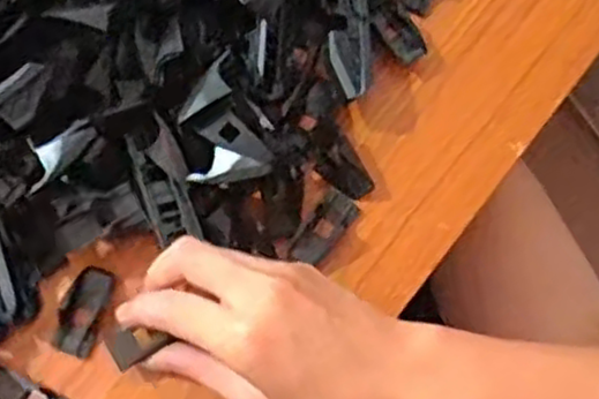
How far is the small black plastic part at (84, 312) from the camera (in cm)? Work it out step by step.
Edges: (100, 267), (66, 354)
Actual size ≈ 4.4 cm
Size in pixels = √((100 − 66)² + (354 − 267)²) = 93 px
Focal length ≈ 810 px
Distance = focal length × actual size ÷ size in pixels = 810 × 4.4 ÷ 93 = 38.3 cm
